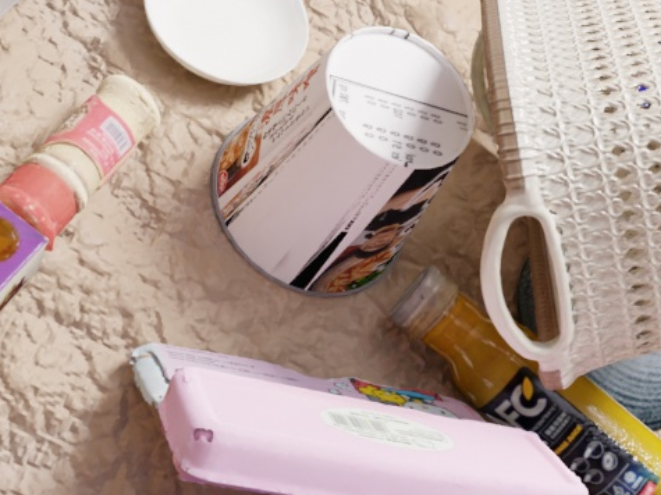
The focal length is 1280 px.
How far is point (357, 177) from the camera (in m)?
0.643
